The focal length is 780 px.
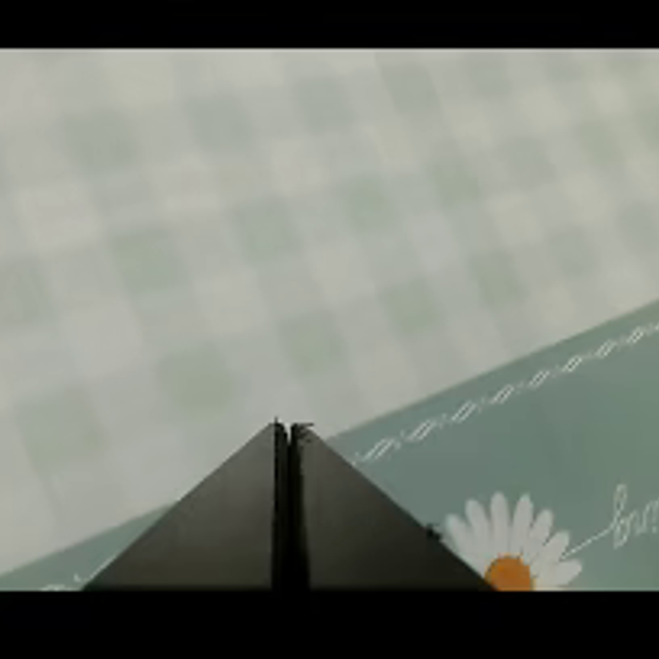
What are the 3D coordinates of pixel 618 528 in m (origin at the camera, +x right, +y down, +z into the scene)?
(0.196, 0.135, 0.533)

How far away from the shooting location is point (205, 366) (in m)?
0.432

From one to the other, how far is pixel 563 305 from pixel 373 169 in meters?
0.169

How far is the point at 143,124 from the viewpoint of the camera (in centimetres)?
44.9

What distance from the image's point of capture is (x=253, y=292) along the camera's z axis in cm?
45.5

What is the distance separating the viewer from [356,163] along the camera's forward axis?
19.94 inches

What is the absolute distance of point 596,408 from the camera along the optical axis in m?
0.549

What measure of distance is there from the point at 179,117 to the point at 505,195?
0.236 m

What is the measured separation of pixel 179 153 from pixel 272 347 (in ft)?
0.417

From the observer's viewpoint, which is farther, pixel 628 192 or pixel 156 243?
pixel 628 192

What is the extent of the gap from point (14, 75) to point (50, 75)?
0.75 inches

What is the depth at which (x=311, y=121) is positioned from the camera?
49.7cm

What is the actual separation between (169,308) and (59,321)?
0.060 metres

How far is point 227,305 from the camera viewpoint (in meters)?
0.446

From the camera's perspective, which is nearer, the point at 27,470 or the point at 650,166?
the point at 27,470

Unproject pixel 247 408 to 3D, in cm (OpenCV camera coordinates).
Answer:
(-4.7, 4.5, 43.7)

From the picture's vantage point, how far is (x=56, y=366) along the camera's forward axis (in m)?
0.396

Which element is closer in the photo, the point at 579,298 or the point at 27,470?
the point at 27,470

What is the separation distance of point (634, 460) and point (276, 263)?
0.293 meters

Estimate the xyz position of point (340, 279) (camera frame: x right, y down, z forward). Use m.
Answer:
(0.007, -0.031, 0.482)

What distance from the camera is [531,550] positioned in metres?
0.498
